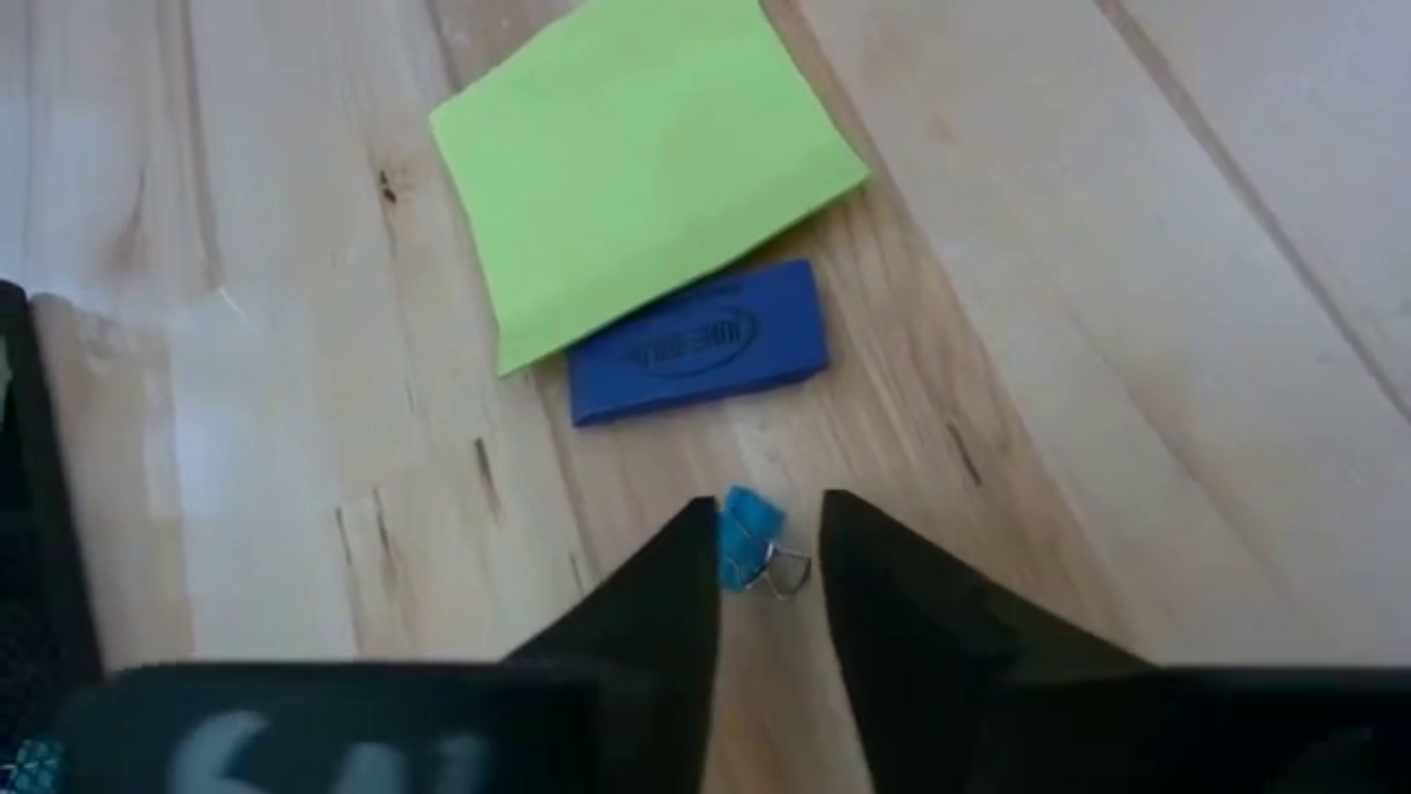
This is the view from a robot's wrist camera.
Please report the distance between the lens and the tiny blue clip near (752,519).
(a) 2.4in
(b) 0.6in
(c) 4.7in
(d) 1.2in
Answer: c
